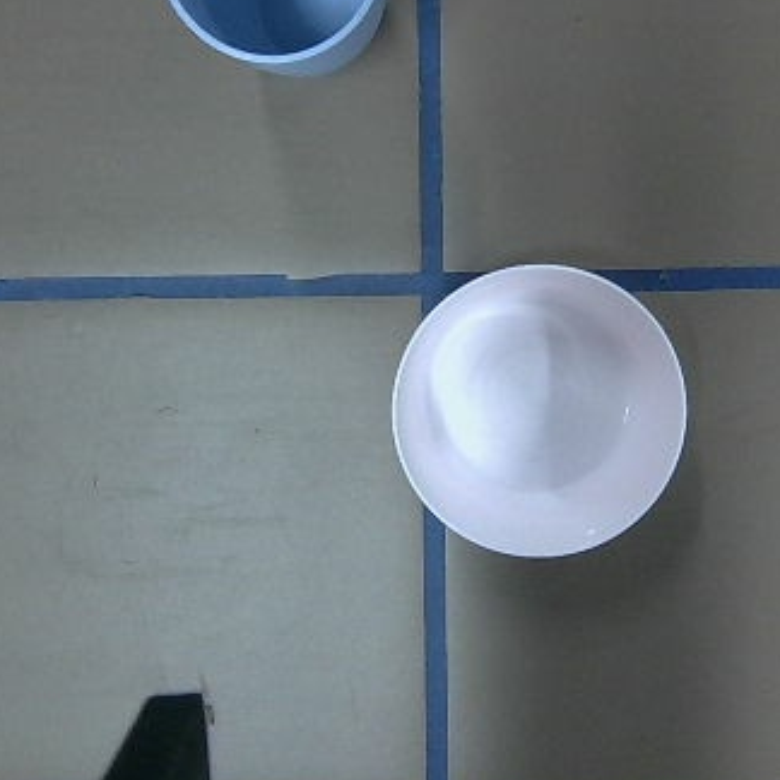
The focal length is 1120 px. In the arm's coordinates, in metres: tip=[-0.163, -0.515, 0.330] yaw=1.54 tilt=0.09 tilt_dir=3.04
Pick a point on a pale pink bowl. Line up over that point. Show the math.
Pale pink bowl: at (538, 412)
Where the gripper would land: (484, 424)
Gap right in the picture ≈ 0.024 m
Gap up in the picture ≈ 0.005 m
Picture right, in the arm's axes = (cos(yaw), sin(yaw)) = (cos(1.54), sin(1.54)) = (0.031, 1.000)
Picture up, in the arm's axes = (-sin(yaw), cos(yaw)) = (-1.000, 0.031)
Move = gap right * picture right + gap up * picture up = 0.024 * (0.031, 1.000) + 0.005 * (-1.000, 0.031) = (-0.004, 0.024) m
New position = tip + move = (-0.163, -0.515) + (-0.004, 0.024) = (-0.167, -0.491) m
Length of the move = sqrt((-0.004)^2 + 0.024^2) = 0.024 m
Lined up before the move (within 0.02 m)? 0.024 >= 0.02, so no
